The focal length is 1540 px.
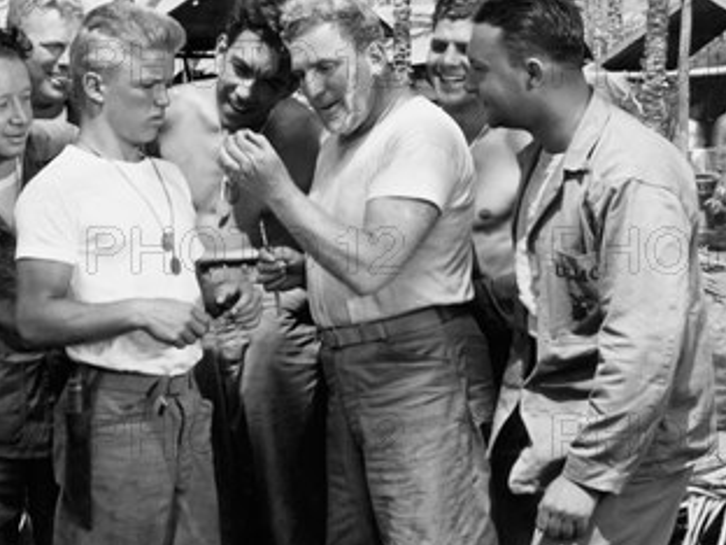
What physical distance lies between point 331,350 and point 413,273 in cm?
31

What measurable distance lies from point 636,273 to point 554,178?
37cm

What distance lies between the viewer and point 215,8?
851 inches

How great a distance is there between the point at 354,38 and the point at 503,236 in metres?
0.70

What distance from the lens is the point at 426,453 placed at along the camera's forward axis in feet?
12.9

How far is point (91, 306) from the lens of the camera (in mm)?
3634

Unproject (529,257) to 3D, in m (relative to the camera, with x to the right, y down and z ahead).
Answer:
(0.42, -0.04, 3.89)

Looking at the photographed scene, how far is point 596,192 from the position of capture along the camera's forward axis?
143 inches

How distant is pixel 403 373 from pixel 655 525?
727 mm

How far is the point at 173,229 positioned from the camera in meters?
3.86

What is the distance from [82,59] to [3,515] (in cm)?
124

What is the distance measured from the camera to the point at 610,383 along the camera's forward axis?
352 cm

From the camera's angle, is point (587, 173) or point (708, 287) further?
point (708, 287)

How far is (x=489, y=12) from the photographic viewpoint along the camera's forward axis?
380 centimetres

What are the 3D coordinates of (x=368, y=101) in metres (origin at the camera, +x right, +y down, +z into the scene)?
(0.01, -0.44, 3.96)

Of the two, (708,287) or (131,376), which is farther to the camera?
(708,287)

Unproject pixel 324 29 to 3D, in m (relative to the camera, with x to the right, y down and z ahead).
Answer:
(-0.10, -0.62, 3.95)

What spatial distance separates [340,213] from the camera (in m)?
3.98

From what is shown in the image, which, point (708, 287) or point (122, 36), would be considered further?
point (708, 287)

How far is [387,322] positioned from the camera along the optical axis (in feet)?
12.9

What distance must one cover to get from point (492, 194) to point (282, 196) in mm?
859
